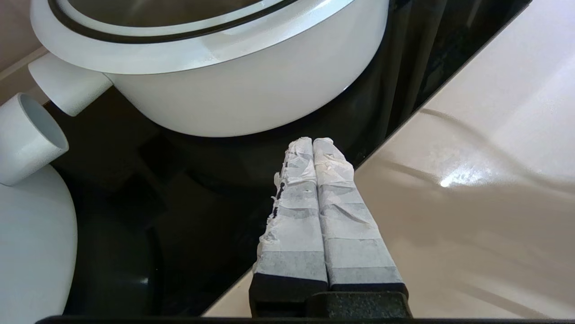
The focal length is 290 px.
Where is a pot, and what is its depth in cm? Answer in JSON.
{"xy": [224, 72], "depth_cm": 20.8}
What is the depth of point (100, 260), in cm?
26.0
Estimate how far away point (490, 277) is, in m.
0.204
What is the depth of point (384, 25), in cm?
28.4
